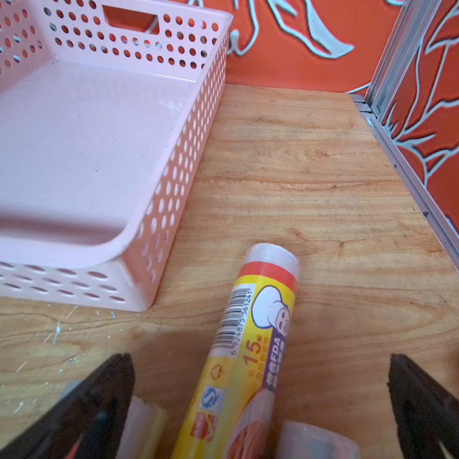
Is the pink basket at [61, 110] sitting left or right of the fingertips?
Left

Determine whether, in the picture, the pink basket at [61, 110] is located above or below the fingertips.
Above

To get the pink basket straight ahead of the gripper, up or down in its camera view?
Up

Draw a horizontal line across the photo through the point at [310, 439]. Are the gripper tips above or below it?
Above

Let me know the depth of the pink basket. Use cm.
29.2cm

